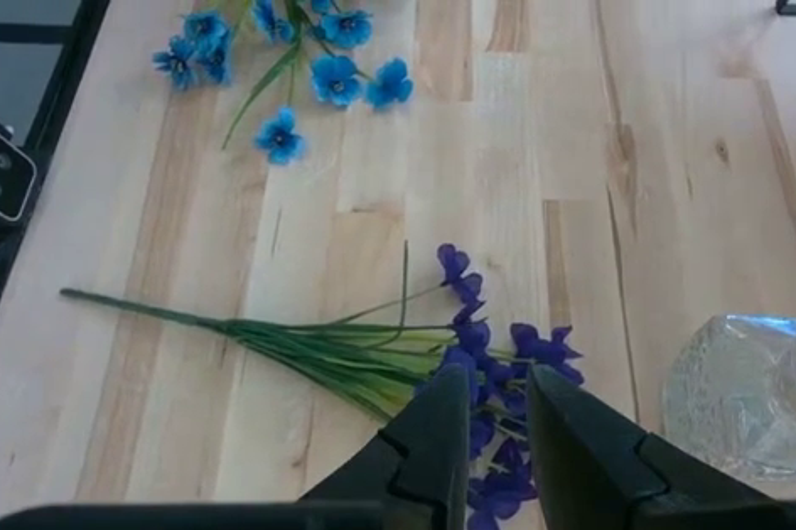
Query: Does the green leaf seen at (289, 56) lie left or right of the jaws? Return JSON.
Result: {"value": "left"}
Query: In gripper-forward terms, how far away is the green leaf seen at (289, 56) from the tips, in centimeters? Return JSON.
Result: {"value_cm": 32.7}
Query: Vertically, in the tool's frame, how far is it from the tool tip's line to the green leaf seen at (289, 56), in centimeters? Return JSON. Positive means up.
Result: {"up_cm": 8.2}
